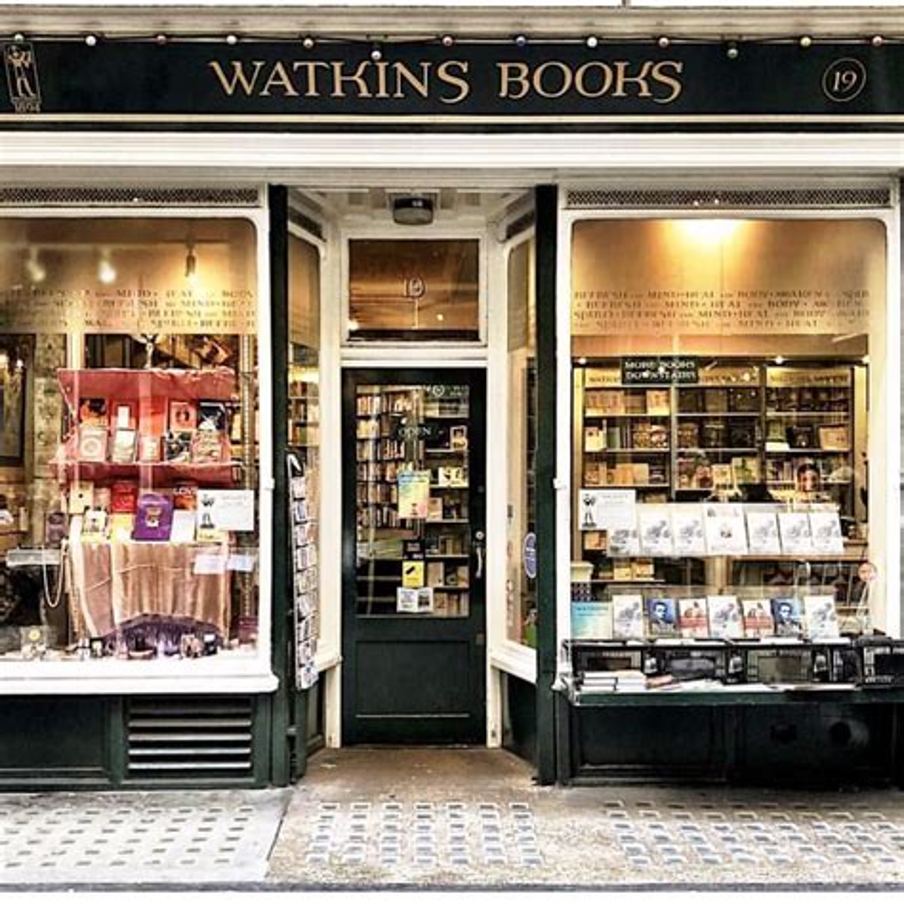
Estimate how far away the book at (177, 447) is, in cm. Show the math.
Edges: (171, 430), (171, 461)
Actual size ≈ 17.9 cm
Size in pixels = 461 - 430 = 31 px
Focal length ≈ 1230 px
Distance from the camera = focal length × actual size / size in pixels = 1230 × 17.9 / 31 = 710.2 cm
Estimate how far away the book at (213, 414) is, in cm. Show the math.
Edges: (197, 415), (229, 415)
Actual size ≈ 18.2 cm
Size in pixels = 229 - 197 = 32 px
Distance from the camera = focal length × actual size / size in pixels = 1230 × 18.2 / 32 = 699.6 cm
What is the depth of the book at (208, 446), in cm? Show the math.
Edges: (190, 445), (230, 446)
Actual size ≈ 23.2 cm
Size in pixels = √((230 - 190)² + (446 - 445)²) = 40 px
Distance from the camera = focal length × actual size / size in pixels = 1230 × 23.2 / 40 = 713.4 cm
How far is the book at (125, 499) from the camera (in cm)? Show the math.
Edges: (123, 480), (123, 514)
Actual size ≈ 19.4 cm
Size in pixels = 514 - 480 = 34 px
Distance from the camera = focal length × actual size / size in pixels = 1230 × 19.4 / 34 = 701.8 cm
